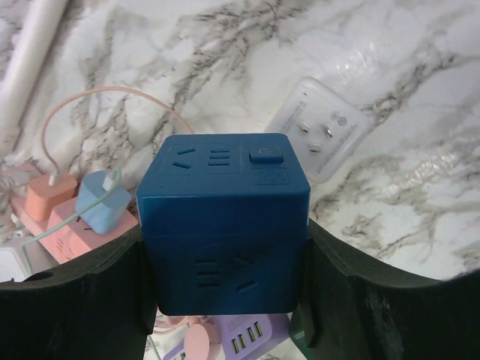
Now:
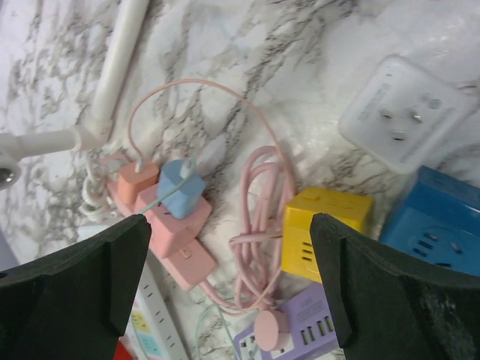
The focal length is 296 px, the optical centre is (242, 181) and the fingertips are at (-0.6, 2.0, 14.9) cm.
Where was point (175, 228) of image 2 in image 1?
[97, 244]
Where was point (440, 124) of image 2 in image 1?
[347, 138]
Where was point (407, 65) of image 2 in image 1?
[319, 87]
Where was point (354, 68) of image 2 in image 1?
[275, 87]
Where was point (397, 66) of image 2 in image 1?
[311, 87]
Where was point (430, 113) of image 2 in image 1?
[339, 129]
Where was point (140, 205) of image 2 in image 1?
[55, 221]
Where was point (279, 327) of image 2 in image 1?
[210, 339]
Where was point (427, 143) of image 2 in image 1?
[337, 155]
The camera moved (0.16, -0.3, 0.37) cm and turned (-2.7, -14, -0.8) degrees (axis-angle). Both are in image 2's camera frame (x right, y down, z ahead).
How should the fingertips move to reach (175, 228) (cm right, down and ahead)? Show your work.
In image 1: (97, 244)
Lens distortion: small
Without the rotation = (97, 244) rotated by (2.7, 14, 0.8) degrees = (179, 224)
Parallax in x = 179 − 175 = 4 px, too small to triangulate
Estimated depth ≈ 29.6 cm
Right of the camera = (x − centre x) × depth ÷ focal length = (175 − 242) × 29.6 ÷ 296 = -6.7 cm
Down from the camera = (y − centre y) × depth ÷ focal length = (228 − 181) × 29.6 ÷ 296 = 4.7 cm
From the fingertips = (right, down, depth) − fingertips = (-6.7, 4.7, 29.6) − (-0.6, 2.0, 14.9) = (-6.1, 2.7, 14.7) cm
If I closed now, would that point be between the fingertips? no
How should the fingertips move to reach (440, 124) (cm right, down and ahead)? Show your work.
In image 1: (347, 138)
Lens distortion: small
Without the rotation = (347, 138) rotated by (2.7, 14, 0.8) degrees = (440, 119)
Parallax in y = 119 − 124 = -5 px, too small to triangulate
Estimated depth ≈ 16.6 cm
Right of the camera ≈ 11.3 cm
Down from the camera ≈ -3.3 cm
From the fingertips = (right, down, depth) − fingertips = (11.3, -3.3, 16.6) − (-0.6, 2.0, 14.9) = (11.9, -5.3, 1.7) cm
If I closed now, would that point be between the fingertips? no
